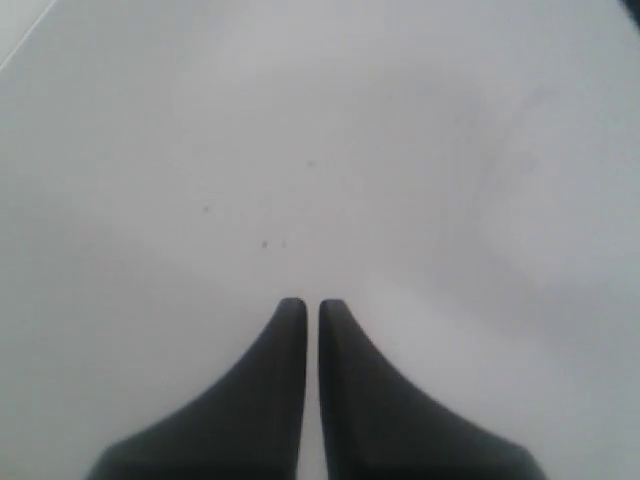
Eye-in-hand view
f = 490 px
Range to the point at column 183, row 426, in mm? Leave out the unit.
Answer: 62
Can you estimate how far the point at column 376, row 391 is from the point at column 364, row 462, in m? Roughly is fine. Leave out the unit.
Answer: 0.02
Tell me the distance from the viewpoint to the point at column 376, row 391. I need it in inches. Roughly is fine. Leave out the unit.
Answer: 3
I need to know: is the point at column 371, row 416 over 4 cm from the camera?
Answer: Yep.
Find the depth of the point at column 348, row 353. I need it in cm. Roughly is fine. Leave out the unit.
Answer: 8
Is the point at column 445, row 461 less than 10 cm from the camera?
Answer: Yep.
